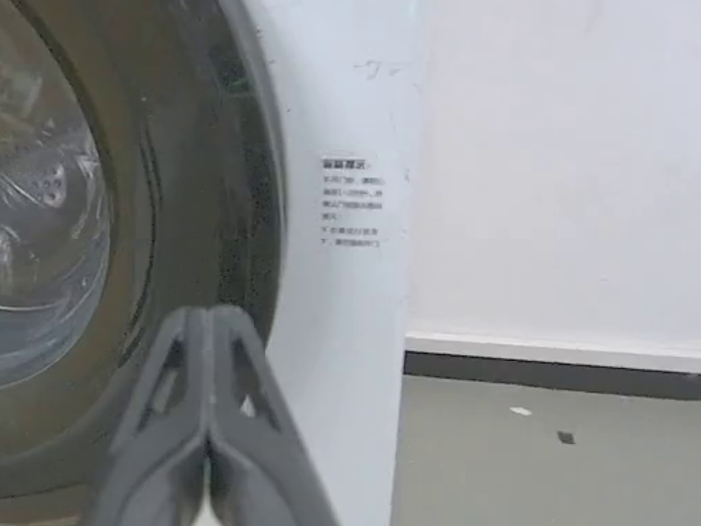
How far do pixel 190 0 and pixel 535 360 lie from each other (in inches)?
32.22

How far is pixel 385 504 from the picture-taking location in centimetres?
43.8

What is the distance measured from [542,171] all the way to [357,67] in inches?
23.64

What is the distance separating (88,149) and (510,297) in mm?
686

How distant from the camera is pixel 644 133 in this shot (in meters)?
0.852

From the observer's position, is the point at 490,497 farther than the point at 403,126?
Yes

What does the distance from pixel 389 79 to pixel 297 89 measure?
0.042 m

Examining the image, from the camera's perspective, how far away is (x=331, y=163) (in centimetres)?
33.9

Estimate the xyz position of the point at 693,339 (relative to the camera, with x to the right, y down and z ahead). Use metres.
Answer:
(0.428, 0.099, 0.967)

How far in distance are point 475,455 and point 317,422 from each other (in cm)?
52.9

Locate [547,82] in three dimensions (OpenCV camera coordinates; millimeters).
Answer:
(215, -201, 831)

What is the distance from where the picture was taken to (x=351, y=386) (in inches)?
15.67

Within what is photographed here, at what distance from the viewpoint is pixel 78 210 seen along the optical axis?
1.332ft

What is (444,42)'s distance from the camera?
0.813 metres

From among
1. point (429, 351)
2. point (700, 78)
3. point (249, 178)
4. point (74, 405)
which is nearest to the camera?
point (249, 178)

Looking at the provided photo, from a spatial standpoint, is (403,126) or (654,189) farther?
(654,189)

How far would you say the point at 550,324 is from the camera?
972mm

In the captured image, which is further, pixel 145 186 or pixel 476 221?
pixel 476 221

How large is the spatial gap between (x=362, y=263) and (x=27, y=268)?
236 mm

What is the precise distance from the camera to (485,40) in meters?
0.813

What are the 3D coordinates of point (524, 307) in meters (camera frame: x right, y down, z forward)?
(0.222, 0.059, 0.962)

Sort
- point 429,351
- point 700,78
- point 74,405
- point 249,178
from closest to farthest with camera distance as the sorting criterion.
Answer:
point 249,178 → point 74,405 → point 700,78 → point 429,351

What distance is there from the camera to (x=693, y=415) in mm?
983
